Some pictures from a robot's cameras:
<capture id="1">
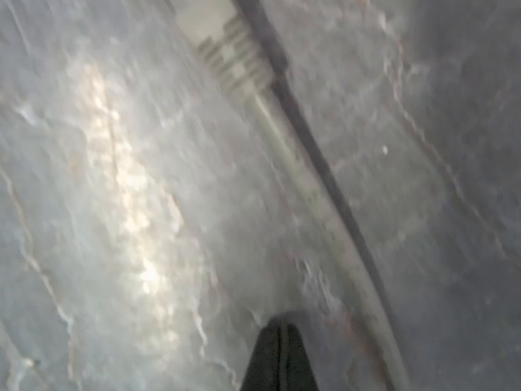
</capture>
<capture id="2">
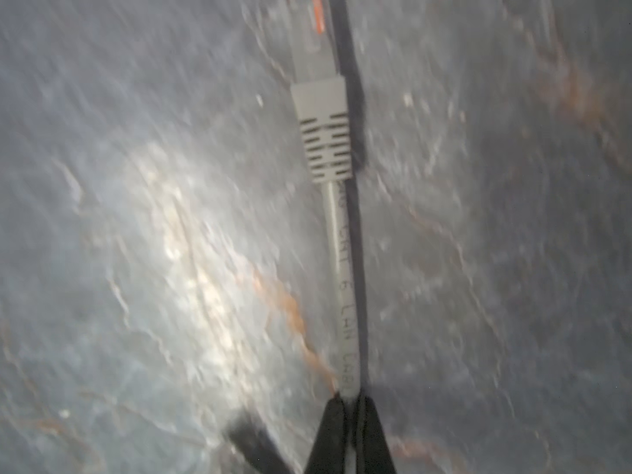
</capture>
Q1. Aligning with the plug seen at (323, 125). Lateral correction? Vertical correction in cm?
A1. 0.4 cm left / 8.1 cm up

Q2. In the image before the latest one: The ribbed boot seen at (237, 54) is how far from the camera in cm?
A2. 7.5 cm

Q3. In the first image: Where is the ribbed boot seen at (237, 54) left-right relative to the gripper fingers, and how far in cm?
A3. 0.7 cm left

